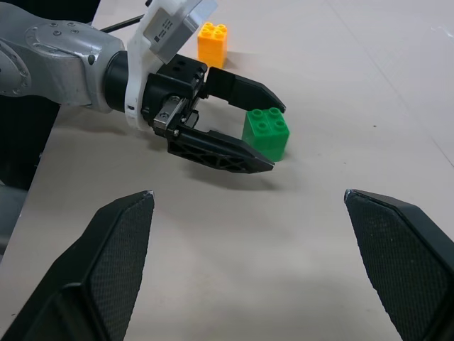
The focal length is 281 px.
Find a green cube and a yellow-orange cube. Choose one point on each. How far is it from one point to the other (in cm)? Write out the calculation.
Green cube: at (265, 132), depth ~ 22.4 cm
Yellow-orange cube: at (212, 43), depth ~ 31.0 cm
Difference in the image plane ~ 12.0 cm
Depth difference = 31.0 - 22.4 = 8.6 cm
Distance = sqrt(difference in the image plane**2 + depth difference**2) = sqrt(12.0**2 + 8.6**2) = 14.8 cm
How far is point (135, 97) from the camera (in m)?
0.197
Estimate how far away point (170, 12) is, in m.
0.159
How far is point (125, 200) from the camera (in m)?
0.085
